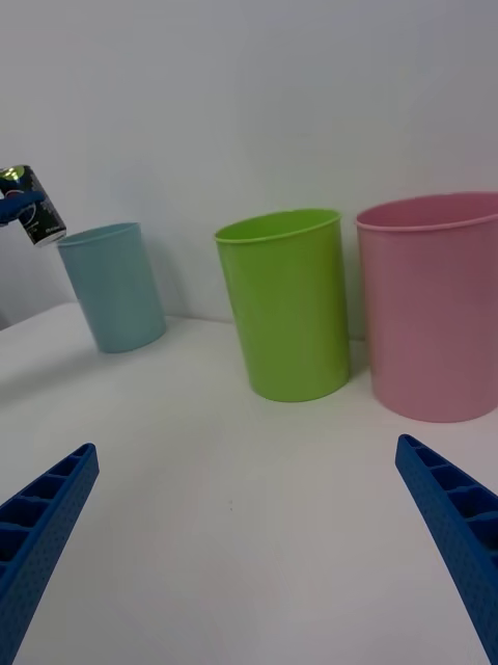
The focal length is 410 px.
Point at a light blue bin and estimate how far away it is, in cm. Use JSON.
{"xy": [114, 285], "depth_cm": 70.5}
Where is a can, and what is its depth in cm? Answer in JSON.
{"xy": [43, 220], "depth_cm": 52.5}
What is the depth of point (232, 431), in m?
0.501
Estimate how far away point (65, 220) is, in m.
0.933
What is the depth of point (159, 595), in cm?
33.4
